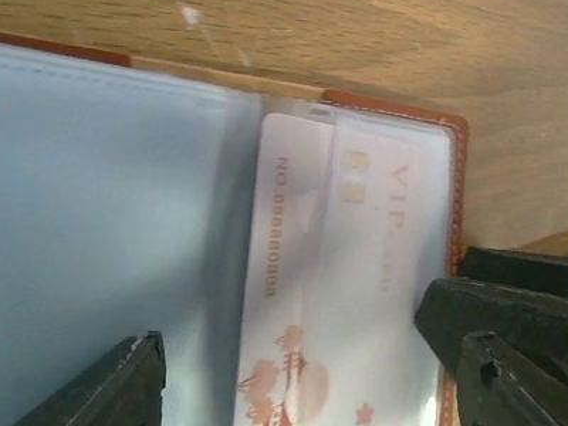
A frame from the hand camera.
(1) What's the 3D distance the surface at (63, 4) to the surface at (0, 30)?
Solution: 0.4 inches
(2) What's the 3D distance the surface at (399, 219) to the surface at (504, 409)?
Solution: 2.8 inches
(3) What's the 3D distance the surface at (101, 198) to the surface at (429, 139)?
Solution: 3.5 inches
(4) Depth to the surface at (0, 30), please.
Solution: 3.4 inches
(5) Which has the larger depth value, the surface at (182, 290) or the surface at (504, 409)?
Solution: the surface at (182, 290)
